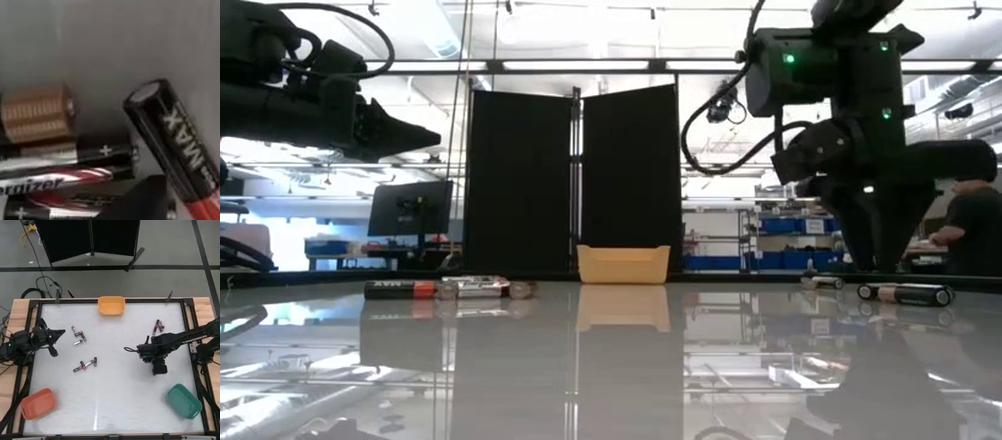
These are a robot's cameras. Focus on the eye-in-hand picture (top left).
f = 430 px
<question>Determine whether point (x=194, y=148) is located at a distance greater than 0.2 m from the camera. Answer yes or no.</question>
<answer>no</answer>
<question>Camera distance of point (x=218, y=28) (metres)?</question>
<answer>approx. 0.119 m</answer>
<question>Point (x=215, y=163) is how far from the camera (metres)?</question>
<answer>approx. 0.134 m</answer>
<question>Distance, point (x=14, y=63) to point (x=185, y=180) (metres)?</question>
<answer>approx. 0.058 m</answer>
<question>What's the range from the camera to point (x=173, y=148) (metres)?</question>
<answer>approx. 0.117 m</answer>
<question>Depth estimate for point (x=185, y=180), please. (Unit: metres)</question>
<answer>approx. 0.120 m</answer>
